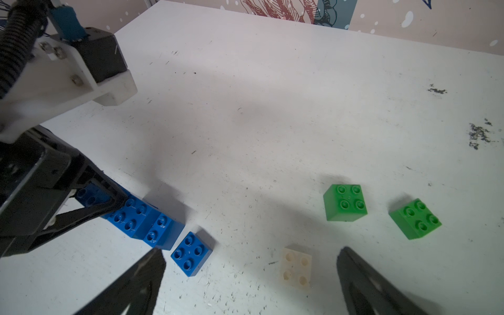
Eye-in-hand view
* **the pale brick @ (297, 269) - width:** 3.2 cm.
